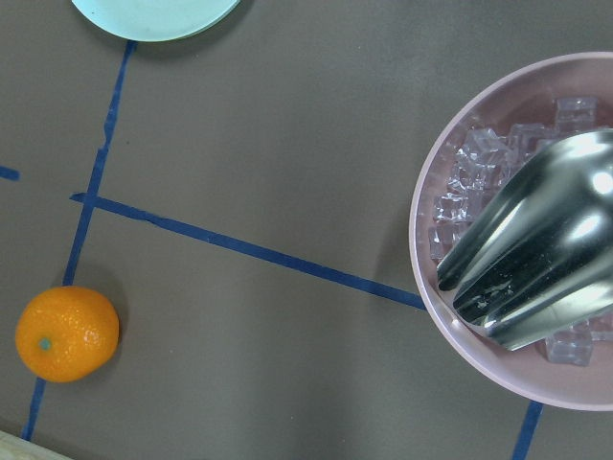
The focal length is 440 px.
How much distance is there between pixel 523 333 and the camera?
277 mm

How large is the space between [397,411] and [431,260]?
0.481ft

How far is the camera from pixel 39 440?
402 millimetres

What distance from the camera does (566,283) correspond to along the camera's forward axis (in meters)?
0.266

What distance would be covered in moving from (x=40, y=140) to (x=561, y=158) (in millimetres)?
412

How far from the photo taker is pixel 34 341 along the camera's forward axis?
0.346 m

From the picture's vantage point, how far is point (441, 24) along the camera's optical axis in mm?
349

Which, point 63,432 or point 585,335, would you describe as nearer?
point 585,335

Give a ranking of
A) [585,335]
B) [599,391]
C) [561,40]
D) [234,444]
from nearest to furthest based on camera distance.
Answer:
[599,391] < [585,335] < [561,40] < [234,444]

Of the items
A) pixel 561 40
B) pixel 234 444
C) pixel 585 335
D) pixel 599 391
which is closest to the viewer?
pixel 599 391

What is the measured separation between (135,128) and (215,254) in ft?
0.424

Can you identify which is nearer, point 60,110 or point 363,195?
point 363,195

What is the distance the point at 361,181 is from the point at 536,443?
9.74 inches

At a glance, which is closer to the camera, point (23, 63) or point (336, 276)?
point (336, 276)

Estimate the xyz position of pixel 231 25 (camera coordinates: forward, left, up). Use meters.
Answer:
(0.371, 0.064, 0.170)

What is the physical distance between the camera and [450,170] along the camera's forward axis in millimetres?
317

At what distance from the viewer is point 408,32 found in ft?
1.157

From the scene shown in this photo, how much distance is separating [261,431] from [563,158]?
30.7cm

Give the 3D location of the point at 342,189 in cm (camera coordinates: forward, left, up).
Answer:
(36.2, -2.8, 3.2)

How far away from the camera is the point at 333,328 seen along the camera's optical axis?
14.37 inches

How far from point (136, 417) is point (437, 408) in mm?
257

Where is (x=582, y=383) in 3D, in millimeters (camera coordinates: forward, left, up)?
(273, -170, -96)

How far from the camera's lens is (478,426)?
1.152ft
